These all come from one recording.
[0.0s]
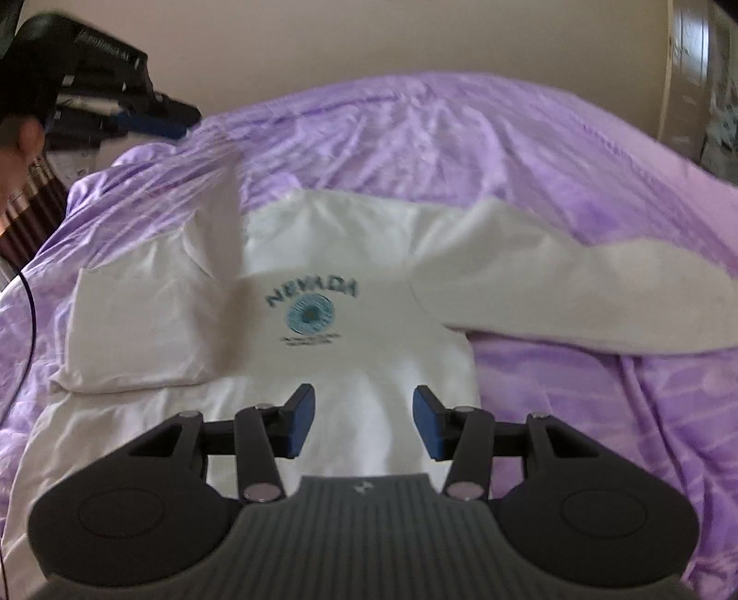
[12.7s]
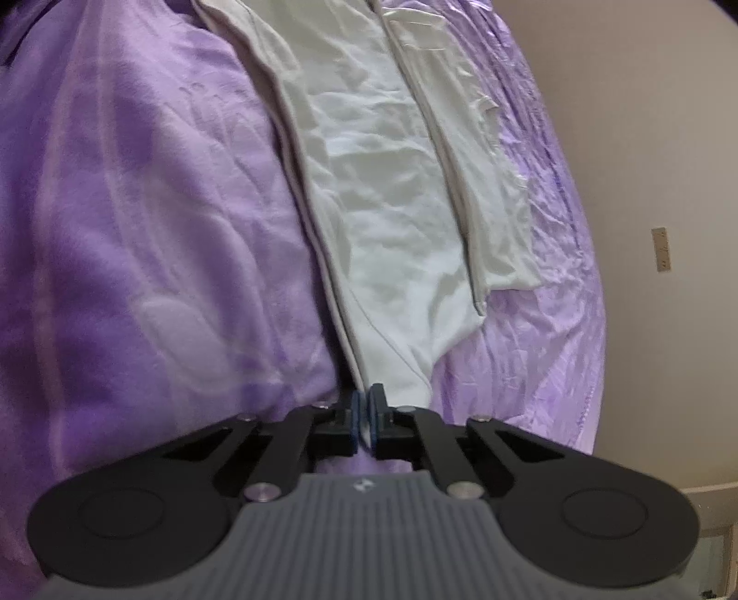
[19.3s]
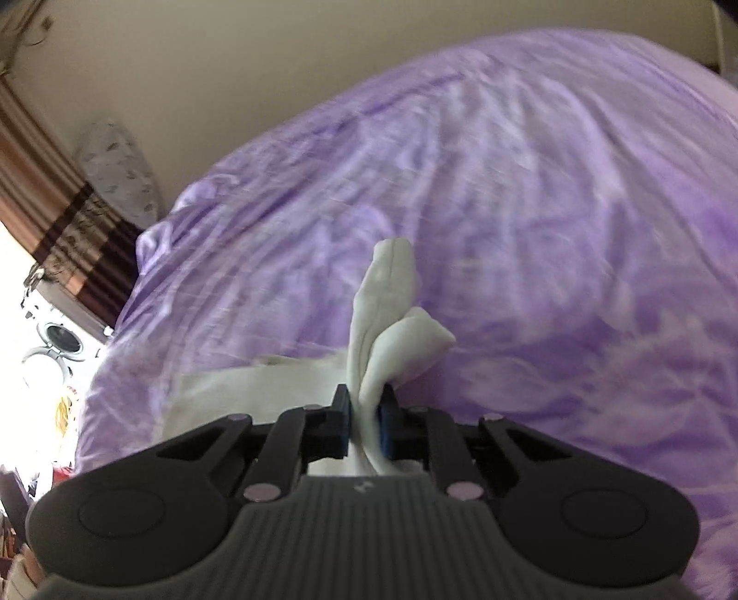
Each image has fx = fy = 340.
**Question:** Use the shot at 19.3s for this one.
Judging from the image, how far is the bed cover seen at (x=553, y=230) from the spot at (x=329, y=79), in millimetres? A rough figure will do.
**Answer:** around 1638 mm

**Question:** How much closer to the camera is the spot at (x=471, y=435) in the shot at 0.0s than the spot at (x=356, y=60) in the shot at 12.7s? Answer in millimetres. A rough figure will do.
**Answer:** 157 mm

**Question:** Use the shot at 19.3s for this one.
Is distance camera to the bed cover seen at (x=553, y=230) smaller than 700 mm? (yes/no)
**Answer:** yes

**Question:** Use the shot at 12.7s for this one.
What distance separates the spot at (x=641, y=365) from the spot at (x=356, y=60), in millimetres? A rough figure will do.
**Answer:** around 2370 mm

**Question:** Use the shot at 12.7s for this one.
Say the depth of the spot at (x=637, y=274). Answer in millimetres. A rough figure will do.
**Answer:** around 1570 mm

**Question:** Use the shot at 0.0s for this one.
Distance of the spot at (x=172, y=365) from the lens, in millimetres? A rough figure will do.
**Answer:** around 331 mm

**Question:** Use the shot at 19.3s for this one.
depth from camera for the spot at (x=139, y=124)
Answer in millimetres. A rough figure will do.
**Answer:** around 1519 mm

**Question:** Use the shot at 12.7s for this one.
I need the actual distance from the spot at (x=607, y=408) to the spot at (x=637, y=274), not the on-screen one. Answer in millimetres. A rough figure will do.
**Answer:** around 945 mm

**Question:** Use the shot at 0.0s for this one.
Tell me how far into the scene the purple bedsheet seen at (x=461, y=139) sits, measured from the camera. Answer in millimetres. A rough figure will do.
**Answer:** around 546 mm

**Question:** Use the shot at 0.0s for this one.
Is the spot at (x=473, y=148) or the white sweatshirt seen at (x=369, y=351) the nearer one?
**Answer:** the white sweatshirt seen at (x=369, y=351)

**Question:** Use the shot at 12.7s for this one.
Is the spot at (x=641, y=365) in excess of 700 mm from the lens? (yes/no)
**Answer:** yes

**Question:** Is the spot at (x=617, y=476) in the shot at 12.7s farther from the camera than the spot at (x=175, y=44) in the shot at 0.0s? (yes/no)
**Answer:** no

